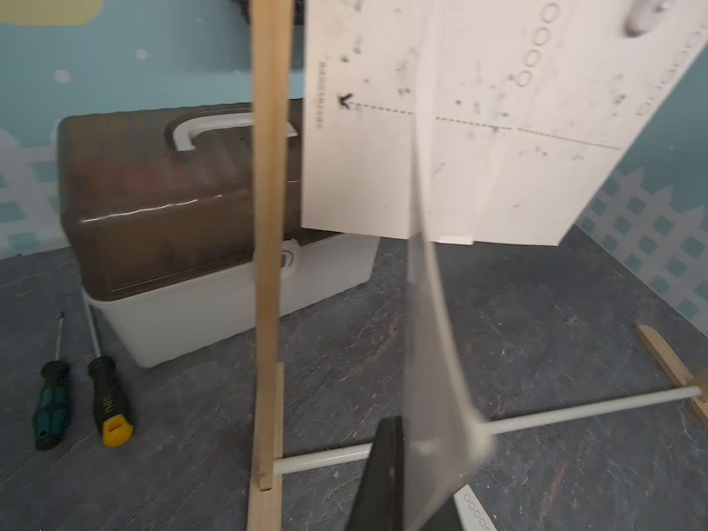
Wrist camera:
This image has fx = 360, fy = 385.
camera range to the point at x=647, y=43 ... 0.136 m
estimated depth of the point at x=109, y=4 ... 0.446 m
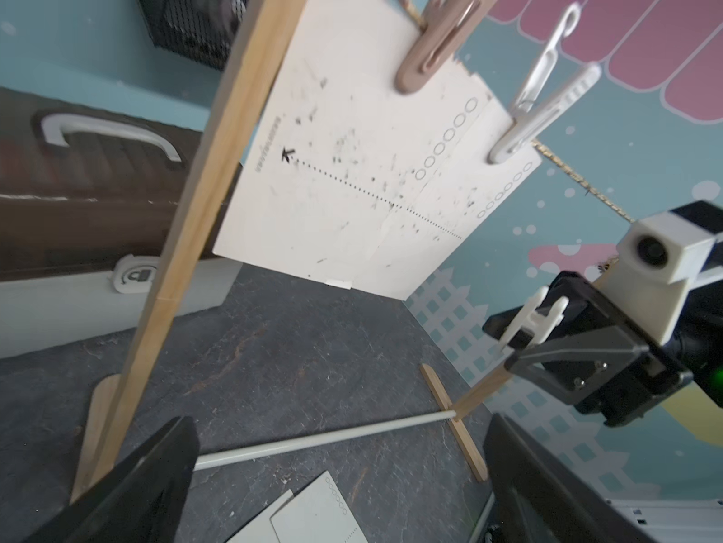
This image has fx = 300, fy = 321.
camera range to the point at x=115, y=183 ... 0.276 m
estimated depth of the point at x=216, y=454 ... 0.352 m
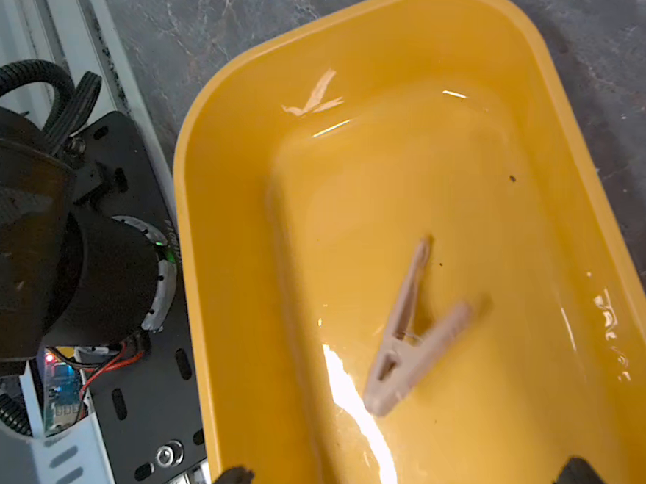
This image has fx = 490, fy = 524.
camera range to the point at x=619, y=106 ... 0.227 m
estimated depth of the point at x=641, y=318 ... 0.150 m
